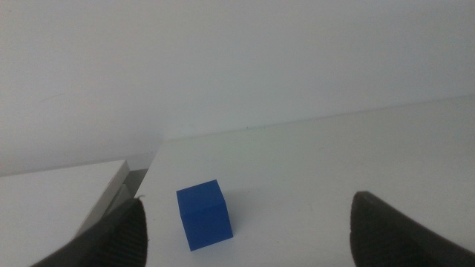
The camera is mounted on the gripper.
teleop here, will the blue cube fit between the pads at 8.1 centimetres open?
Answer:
Yes.
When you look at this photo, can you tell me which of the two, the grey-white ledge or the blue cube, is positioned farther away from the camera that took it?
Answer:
Of the grey-white ledge and the blue cube, the camera is farther from the grey-white ledge.
